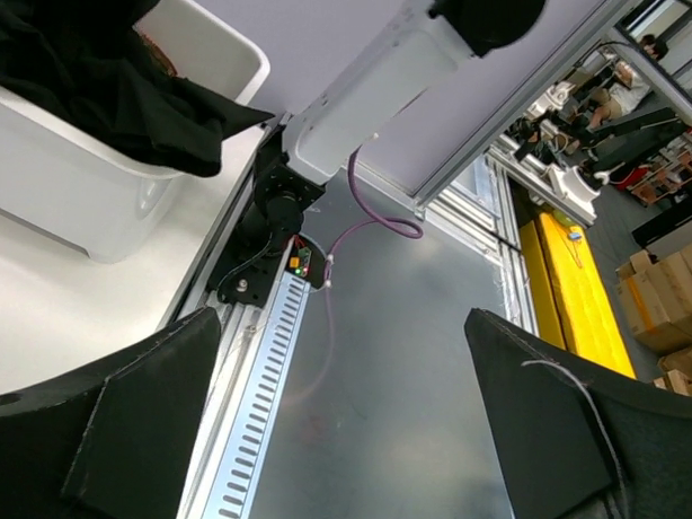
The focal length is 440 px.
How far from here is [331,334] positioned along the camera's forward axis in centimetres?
54.6

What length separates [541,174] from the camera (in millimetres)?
1291

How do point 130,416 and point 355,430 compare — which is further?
point 355,430

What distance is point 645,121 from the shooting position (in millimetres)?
1053

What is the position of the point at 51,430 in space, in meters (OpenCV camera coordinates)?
(-0.044, 0.026, 0.065)

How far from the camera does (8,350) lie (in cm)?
35.4

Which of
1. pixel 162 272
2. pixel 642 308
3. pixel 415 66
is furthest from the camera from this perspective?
pixel 642 308

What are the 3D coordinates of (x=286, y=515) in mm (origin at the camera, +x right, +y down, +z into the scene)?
(-54, 233, 396)

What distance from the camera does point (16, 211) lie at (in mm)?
394

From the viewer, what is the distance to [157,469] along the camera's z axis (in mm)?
102

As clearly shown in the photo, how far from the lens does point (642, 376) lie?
2880mm

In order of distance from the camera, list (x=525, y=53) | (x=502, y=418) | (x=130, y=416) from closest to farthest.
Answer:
(x=130, y=416) < (x=502, y=418) < (x=525, y=53)

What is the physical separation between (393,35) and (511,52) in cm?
37.1

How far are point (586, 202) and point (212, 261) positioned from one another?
3.774 ft

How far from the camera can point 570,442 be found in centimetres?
8.4

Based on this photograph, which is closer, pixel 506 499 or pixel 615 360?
pixel 506 499

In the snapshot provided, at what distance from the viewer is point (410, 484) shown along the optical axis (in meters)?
0.483

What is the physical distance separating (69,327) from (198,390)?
32.8 cm

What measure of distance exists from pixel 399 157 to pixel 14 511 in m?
0.782

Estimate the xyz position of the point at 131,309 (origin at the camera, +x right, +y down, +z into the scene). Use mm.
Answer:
(-209, 49, 428)

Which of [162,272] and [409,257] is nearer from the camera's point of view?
[162,272]

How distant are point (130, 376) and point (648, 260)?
421.4cm

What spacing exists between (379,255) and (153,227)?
0.336m
